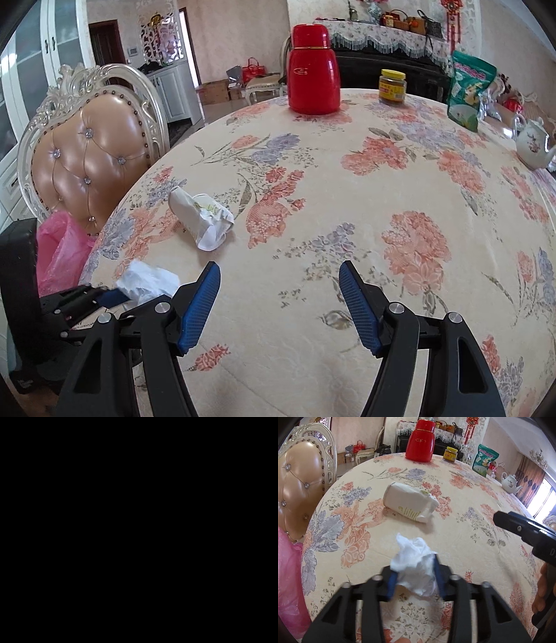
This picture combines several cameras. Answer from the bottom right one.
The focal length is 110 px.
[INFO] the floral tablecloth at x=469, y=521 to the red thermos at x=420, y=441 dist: 0.427 metres
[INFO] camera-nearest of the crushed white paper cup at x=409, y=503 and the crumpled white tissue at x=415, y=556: the crumpled white tissue
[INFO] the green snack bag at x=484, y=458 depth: 0.517 metres
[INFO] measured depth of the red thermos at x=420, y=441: 0.362 metres
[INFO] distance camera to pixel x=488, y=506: 0.291 metres
